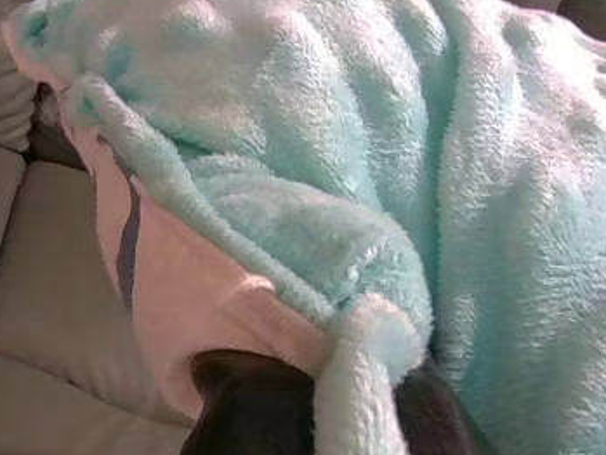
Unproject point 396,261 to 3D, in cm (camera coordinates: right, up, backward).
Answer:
(1.1, -0.4, -8.0)

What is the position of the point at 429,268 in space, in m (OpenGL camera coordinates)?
(0.019, -0.006, -0.108)

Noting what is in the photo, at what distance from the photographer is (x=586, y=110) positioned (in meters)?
0.122

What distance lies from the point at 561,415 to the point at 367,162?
0.047m

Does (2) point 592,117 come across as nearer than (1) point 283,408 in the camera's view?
No

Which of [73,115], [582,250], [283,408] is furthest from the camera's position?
[73,115]

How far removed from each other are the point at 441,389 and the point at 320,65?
61 millimetres

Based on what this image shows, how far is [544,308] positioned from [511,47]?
2.09 inches

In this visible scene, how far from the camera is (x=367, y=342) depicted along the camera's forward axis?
0.228 feet

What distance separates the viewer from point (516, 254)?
0.338 feet

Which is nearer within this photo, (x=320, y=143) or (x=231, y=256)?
(x=231, y=256)

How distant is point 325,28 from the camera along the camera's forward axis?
0.121 meters

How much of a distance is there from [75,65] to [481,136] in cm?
8.5

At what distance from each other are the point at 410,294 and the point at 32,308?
59.5 cm

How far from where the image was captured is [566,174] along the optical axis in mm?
110

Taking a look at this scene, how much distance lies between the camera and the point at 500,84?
12.1 cm

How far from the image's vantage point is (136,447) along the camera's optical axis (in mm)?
553

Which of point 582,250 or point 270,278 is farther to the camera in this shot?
point 582,250

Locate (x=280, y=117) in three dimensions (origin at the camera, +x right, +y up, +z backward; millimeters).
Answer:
(-3, 16, -108)

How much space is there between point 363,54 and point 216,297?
2.12 inches

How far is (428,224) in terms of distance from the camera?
0.111 meters

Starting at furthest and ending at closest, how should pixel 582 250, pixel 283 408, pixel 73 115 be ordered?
pixel 73 115
pixel 582 250
pixel 283 408

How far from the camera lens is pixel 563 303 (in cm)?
9.9
